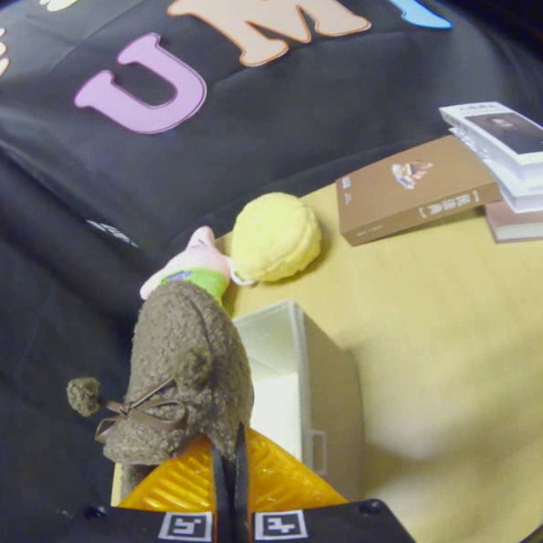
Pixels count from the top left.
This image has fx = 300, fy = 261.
Q1. For a person facing the camera, which one is on their left, the yellow soft toy or the brown book?
A) the yellow soft toy B) the brown book
A1. B

Q2. Which direction word would guide someone correctly about where the yellow soft toy is relative to the brown book, left or right?
A) left B) right
A2. A

